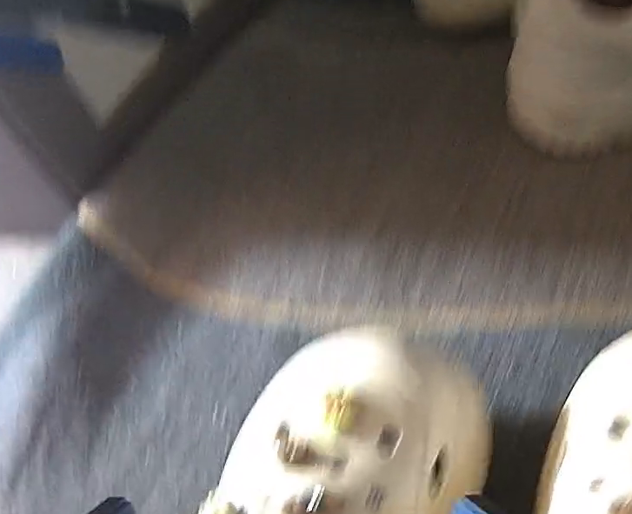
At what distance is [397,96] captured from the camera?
19.99 inches

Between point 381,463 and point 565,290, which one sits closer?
point 381,463

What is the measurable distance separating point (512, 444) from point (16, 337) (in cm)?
36.2

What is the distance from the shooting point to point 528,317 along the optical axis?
33.7 cm

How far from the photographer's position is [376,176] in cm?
45.2

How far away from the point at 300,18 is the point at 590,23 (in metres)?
0.373

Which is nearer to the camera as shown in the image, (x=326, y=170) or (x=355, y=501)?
(x=355, y=501)

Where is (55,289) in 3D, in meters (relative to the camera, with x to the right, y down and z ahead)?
(-0.195, 0.020, 0.463)

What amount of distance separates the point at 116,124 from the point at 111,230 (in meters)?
0.109

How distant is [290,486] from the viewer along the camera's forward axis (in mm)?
232

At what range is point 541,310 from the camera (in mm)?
337

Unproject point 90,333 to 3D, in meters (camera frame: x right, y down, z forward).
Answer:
(-0.157, 0.051, 0.435)

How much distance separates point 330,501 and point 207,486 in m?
0.134

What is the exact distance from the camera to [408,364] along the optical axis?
0.877 feet

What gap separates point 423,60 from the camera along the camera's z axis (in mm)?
532

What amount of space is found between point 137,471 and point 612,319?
0.922 ft

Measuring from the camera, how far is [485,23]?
0.519 m

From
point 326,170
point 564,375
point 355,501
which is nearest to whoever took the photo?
point 355,501

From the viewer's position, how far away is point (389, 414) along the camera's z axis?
0.251m

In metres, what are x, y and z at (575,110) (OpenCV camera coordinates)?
(0.161, -0.096, 0.381)

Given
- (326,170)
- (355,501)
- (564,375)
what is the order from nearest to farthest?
(355,501) → (564,375) → (326,170)

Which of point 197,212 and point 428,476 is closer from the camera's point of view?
point 428,476

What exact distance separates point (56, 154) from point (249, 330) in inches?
8.82
